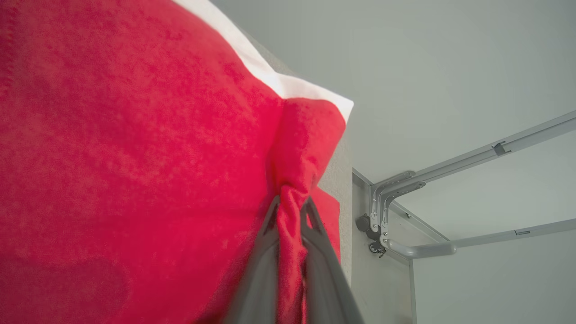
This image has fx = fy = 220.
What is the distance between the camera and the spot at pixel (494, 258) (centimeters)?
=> 65.5 cm
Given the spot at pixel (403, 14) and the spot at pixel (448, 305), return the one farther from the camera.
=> The spot at pixel (448, 305)
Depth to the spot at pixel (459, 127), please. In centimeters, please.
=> 63.9 cm
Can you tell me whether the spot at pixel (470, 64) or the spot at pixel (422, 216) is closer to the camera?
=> The spot at pixel (470, 64)
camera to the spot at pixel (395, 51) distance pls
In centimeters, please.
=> 51.6 cm
